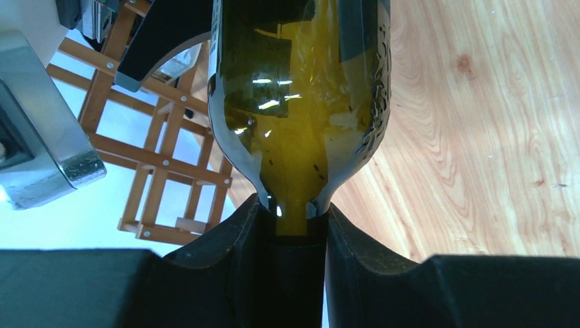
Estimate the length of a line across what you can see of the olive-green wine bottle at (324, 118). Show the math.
Actual span ≈ 6.4 cm
Edge pixels: (210, 118), (388, 118)
Span in pixels = 388 − 210 = 178 px
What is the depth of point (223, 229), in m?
0.098
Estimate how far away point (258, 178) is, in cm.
10.7
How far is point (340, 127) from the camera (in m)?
0.098
